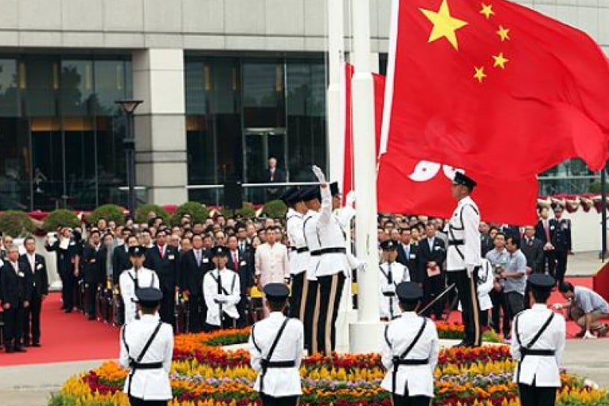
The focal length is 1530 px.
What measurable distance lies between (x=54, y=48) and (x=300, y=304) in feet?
84.6

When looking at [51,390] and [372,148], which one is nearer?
[372,148]

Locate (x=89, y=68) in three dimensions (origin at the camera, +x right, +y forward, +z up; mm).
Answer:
(-6243, 44690, 3913)

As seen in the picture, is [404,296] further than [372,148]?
No

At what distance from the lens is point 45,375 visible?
21.6 metres

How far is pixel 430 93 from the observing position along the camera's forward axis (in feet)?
54.2

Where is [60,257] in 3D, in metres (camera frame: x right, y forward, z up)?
(-5.23, 32.97, -1.18)

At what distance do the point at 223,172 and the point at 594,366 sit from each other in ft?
82.5

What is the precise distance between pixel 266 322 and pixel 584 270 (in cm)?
2848

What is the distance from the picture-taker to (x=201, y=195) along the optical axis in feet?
144

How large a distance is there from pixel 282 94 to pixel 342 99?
27358mm

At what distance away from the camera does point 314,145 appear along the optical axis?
153 ft

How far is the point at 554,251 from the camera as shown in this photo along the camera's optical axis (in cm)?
3327

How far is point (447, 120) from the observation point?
1654cm

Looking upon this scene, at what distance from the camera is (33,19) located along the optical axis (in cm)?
4122

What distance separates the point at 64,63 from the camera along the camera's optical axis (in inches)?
1742

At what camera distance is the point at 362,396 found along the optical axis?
14.7 metres

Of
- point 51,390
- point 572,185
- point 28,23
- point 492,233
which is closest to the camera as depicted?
point 51,390

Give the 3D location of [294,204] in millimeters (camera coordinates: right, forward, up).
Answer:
(-109, 17240, -13)

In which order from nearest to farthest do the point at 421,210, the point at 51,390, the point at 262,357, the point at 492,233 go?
the point at 262,357, the point at 421,210, the point at 51,390, the point at 492,233

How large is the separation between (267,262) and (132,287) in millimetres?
2383

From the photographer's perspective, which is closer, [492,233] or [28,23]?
[492,233]

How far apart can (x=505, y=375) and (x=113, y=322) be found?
45.0 feet
